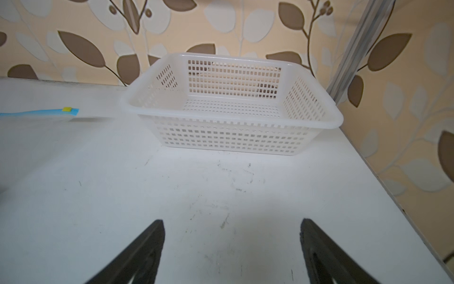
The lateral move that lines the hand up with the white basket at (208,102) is 63 millimeters to the left.
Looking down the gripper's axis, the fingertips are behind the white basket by 386 millimeters.
